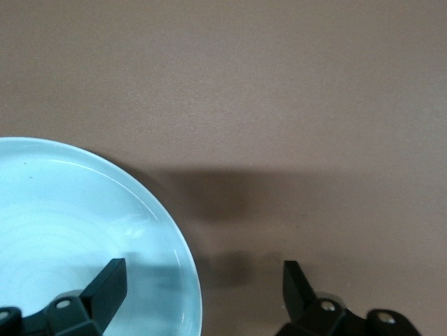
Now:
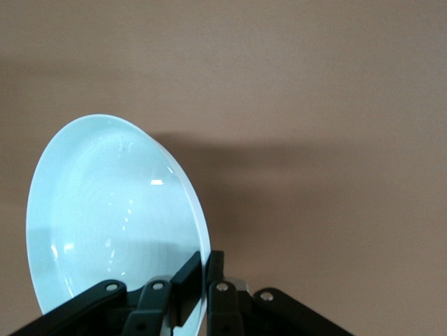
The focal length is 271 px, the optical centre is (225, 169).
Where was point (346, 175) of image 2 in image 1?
[396, 307]
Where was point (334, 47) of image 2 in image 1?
[384, 72]
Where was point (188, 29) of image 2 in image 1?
[110, 12]
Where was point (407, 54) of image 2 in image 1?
out of view
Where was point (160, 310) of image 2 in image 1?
on the gripper
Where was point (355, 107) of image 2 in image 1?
[417, 183]
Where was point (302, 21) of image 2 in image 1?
[327, 19]
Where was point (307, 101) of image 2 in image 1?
[331, 166]
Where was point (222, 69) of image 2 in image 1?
[172, 93]
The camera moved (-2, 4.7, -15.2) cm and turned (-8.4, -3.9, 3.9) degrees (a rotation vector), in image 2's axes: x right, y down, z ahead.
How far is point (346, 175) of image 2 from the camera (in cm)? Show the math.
Match in image 1: (396, 307)
Lens distortion: small
With the camera's turn undone = (396, 307) rotated by (8.4, 3.9, -3.9) degrees = (419, 253)
Shift in y = 253 − 175 = 78 px
Pixels from centre = 253 − 169 = 84 px
Depth = (focal length × move down − pixels from centre × move ahead) / shift = (271 × 4.7 − 84 × (-15.2)) / 78 = (1273.7 − (-1276.8)) / 78 = 2550.5 / 78 = 32.7 cm
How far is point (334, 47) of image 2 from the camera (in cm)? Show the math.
Match in image 1: (384, 72)
Lens distortion: small
With the camera's turn undone = (384, 72) rotated by (8.4, 3.9, -3.9) degrees = (413, 6)
Shift in x = 413 − 334 = 79 px
Pixels from centre = 413 − 225 = 188 px
Depth = (focal length × move right − pixels from centre × move ahead) / shift = (271 × (-2) − 188 × (-15.2)) / 79 = (-542 − (-2857.6)) / 79 = 2315.6 / 79 = 29.3 cm
